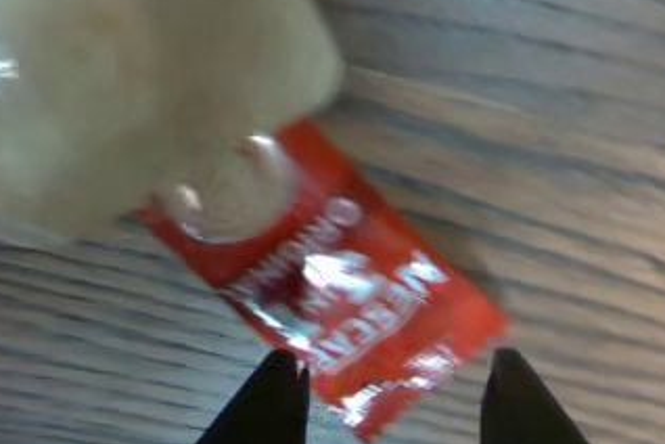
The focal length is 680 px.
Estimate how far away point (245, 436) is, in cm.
6.8
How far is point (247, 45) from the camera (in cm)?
8.8
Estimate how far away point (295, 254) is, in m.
0.10
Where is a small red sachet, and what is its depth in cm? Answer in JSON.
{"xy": [335, 281], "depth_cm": 10.7}
